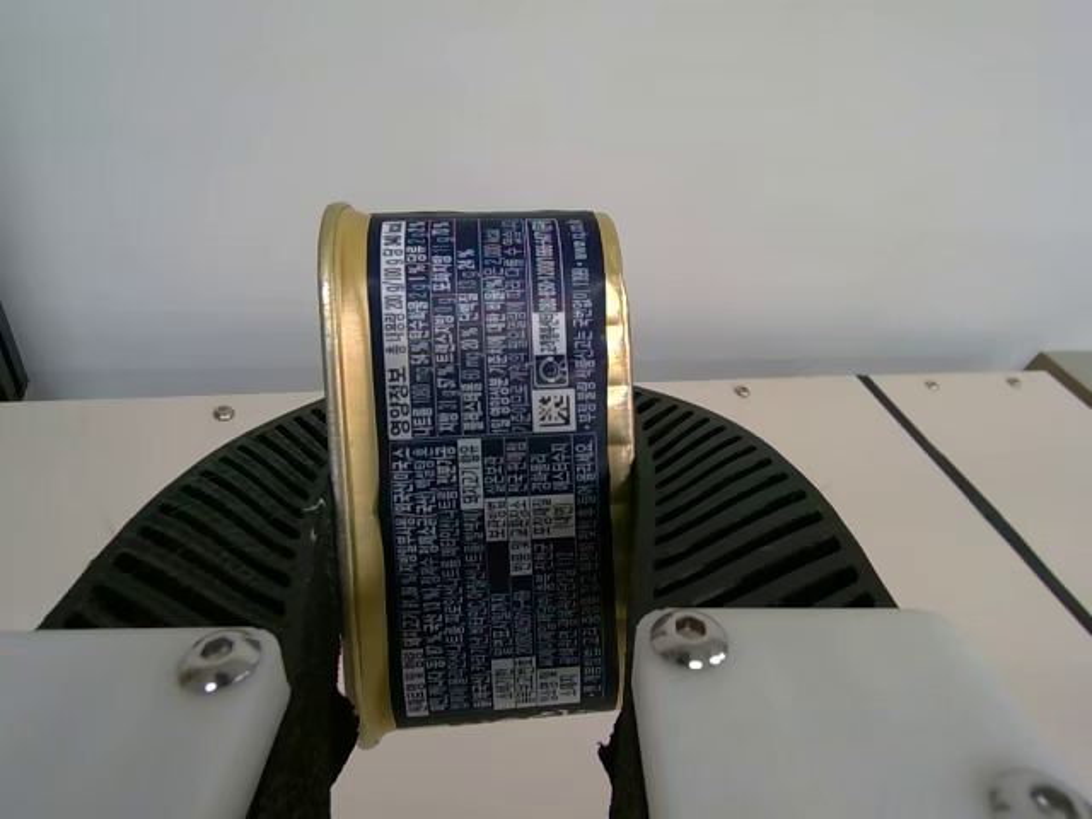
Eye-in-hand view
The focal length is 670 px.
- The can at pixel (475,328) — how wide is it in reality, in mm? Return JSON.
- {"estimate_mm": 47}
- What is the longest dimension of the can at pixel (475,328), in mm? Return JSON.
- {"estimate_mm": 81}
